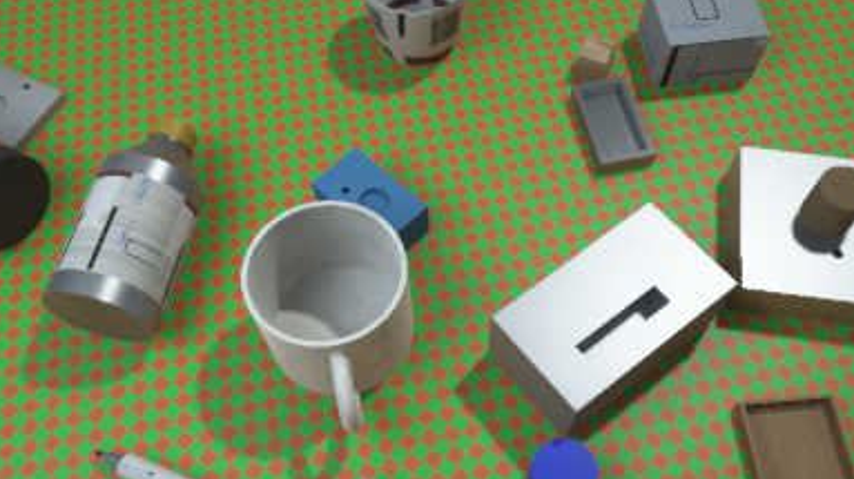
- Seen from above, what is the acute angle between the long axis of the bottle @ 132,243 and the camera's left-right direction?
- 79 degrees
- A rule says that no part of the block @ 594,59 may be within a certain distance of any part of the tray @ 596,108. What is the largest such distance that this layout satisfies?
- 0.2 inches
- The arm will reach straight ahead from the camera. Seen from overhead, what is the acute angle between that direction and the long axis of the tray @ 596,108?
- 9 degrees
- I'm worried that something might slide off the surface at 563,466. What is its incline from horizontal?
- 0 degrees
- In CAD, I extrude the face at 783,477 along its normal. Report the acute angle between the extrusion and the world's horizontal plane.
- 90 degrees
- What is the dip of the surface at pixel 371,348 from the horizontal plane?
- 90 degrees
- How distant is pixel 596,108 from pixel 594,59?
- 1.4 inches
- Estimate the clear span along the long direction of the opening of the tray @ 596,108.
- 2.4 inches
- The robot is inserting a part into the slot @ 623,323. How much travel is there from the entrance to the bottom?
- 0.8 inches
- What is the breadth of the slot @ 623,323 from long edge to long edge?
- 0.5 inches
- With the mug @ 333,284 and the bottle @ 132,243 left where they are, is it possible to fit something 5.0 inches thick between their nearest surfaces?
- no
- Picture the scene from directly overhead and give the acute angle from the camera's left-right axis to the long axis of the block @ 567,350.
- 38 degrees
